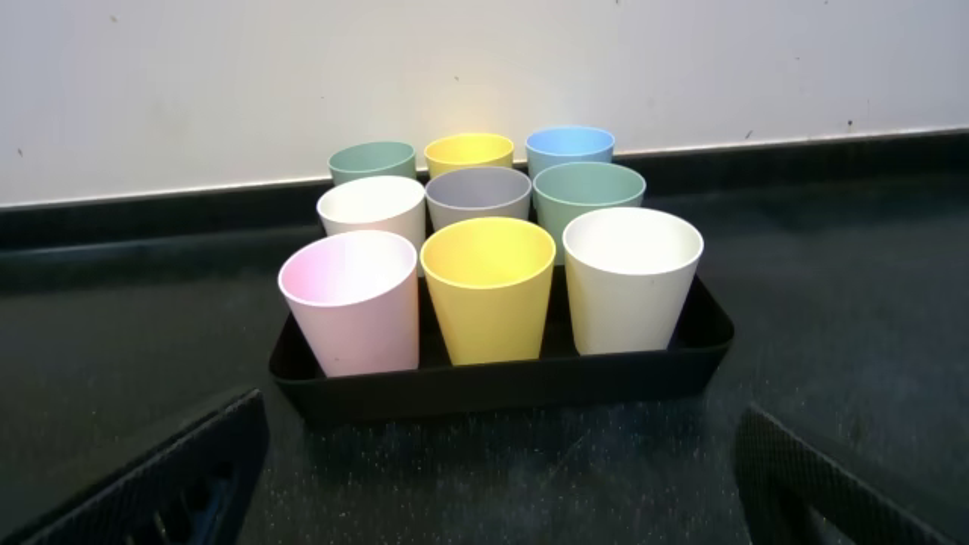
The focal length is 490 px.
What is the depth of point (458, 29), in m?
0.420
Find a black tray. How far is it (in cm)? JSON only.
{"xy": [567, 377], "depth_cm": 27.2}
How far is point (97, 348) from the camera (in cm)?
36.7
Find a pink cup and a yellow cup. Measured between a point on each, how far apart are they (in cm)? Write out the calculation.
Pink cup: pixel (348, 277), depth ≈ 30.2 cm
Yellow cup: pixel (489, 255), depth ≈ 30.5 cm
Gap in the image plane ≈ 8.8 cm
Depth gap = 30.5 - 30.2 = 0.3 cm
Total distance = sqrt(gap in the image plane^2 + depth gap^2) = sqrt(8.8^2 + 0.3^2) = 8.8 cm
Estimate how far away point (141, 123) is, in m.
0.457
